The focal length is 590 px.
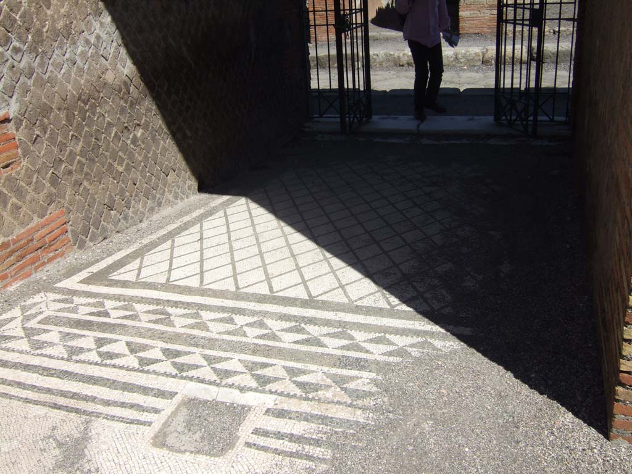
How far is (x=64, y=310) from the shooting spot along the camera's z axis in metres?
4.49

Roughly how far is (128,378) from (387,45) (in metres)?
13.4

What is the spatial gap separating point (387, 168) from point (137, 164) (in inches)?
117

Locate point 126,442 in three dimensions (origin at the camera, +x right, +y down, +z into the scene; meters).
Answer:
(-1.02, 1.10, 3.16)

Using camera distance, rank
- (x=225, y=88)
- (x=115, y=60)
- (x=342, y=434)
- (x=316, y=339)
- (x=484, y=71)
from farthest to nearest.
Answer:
(x=484, y=71) > (x=225, y=88) > (x=115, y=60) > (x=316, y=339) > (x=342, y=434)

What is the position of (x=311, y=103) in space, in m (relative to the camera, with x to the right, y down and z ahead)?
(-0.07, -2.16, 9.55)

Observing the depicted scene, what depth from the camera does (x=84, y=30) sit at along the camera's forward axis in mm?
5090

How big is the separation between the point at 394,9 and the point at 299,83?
9.54 metres

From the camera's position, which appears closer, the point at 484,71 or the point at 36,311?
the point at 36,311

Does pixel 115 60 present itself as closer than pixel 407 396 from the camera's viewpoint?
No

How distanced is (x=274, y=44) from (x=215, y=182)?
243 cm

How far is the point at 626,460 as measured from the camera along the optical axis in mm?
2842

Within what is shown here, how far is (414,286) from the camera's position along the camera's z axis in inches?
178

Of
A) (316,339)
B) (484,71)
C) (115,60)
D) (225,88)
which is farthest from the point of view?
(484,71)

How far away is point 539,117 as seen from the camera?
28.5 feet

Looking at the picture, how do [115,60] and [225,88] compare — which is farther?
[225,88]

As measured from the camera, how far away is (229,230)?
226 inches

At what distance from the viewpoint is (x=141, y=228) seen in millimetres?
5844

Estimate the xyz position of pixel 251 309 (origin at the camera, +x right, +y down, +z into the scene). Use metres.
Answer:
(-0.48, 0.54, 4.37)

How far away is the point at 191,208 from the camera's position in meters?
6.35

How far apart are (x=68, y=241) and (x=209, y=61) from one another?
9.02ft

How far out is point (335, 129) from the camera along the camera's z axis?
8.76 meters

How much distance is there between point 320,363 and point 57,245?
2709 mm
